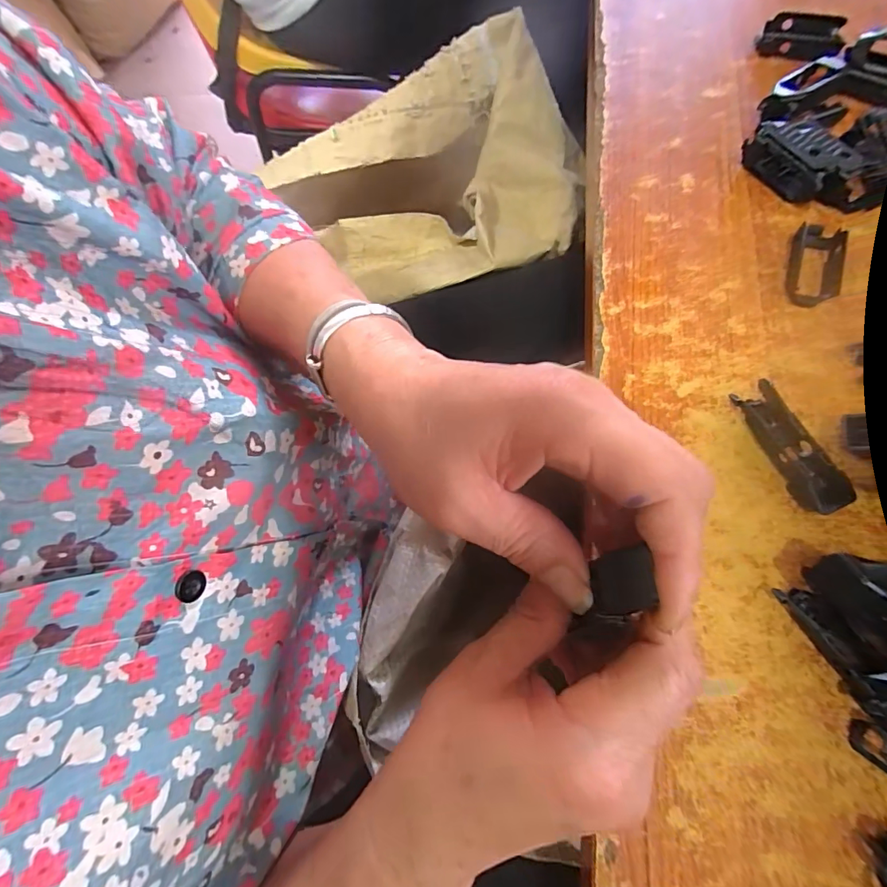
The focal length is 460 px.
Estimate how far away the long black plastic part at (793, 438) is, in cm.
22.8
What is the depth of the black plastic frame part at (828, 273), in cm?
25.6
